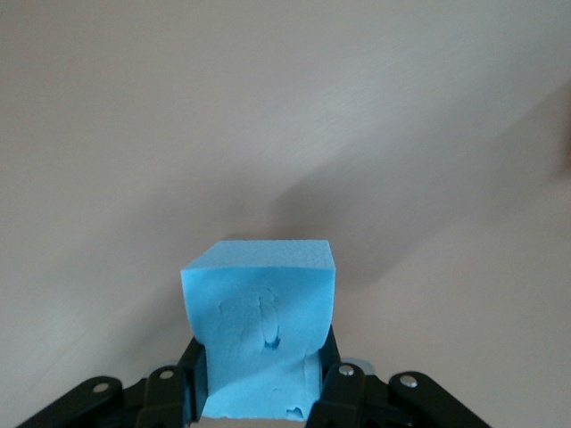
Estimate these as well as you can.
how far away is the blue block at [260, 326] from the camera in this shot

12.7 cm.

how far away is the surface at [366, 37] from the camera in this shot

21.5 cm.

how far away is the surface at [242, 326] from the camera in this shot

12.7 cm.

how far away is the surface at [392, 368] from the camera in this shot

24.1 cm.

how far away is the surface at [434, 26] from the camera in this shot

21.4 cm.

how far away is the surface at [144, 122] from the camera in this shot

22.0 cm.

